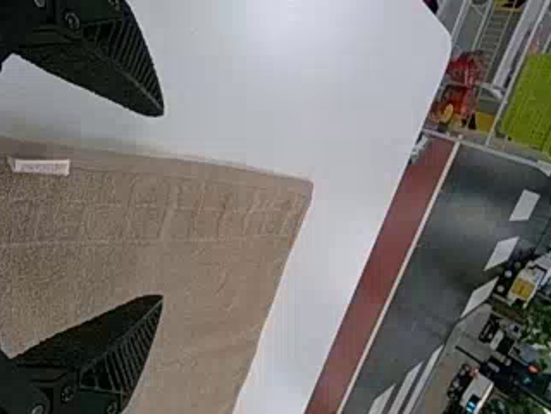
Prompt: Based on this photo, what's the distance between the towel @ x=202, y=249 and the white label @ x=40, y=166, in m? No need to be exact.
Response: 0.16 m.

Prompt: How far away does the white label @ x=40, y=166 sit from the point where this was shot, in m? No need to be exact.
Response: 0.24 m.

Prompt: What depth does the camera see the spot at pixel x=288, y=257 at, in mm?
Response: 457 mm.

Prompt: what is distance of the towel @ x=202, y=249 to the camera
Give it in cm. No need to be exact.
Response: 36 cm.

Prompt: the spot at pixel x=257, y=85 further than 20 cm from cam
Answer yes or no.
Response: Yes.

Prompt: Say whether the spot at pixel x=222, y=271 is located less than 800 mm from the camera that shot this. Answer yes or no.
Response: Yes.

